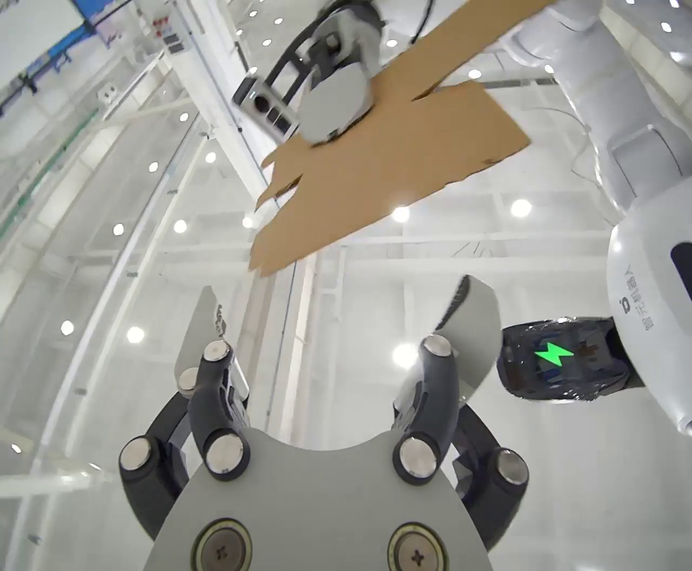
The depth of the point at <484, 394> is 236.6 centimeters.
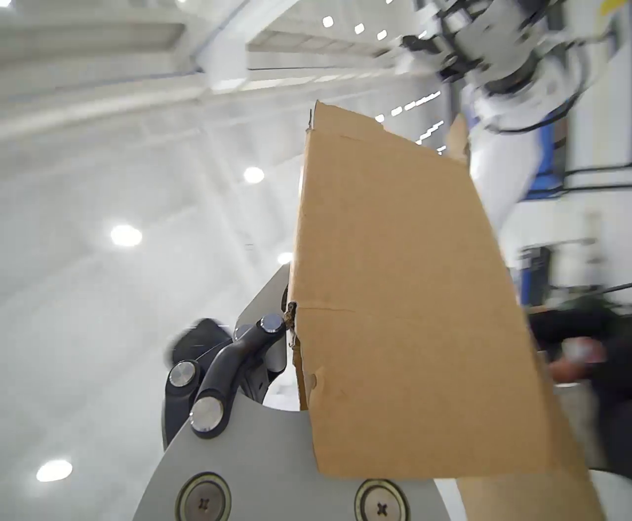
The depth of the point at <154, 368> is 247.8 centimeters.
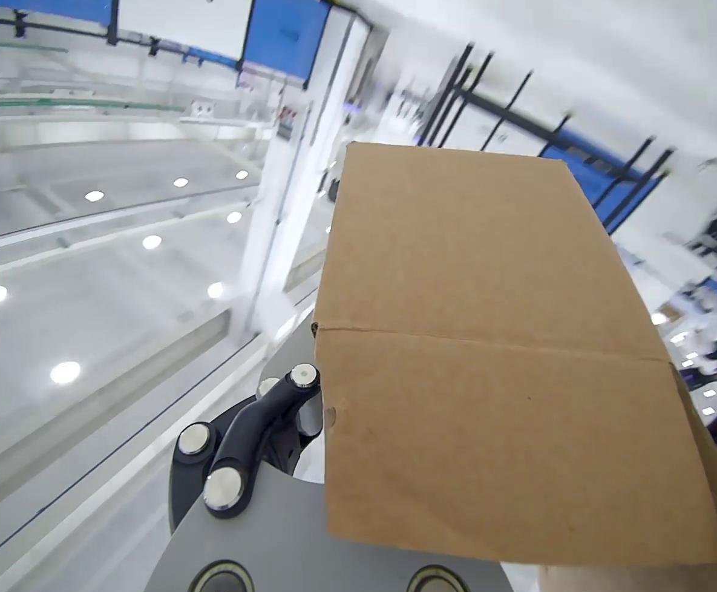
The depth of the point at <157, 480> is 262.1 centimeters.
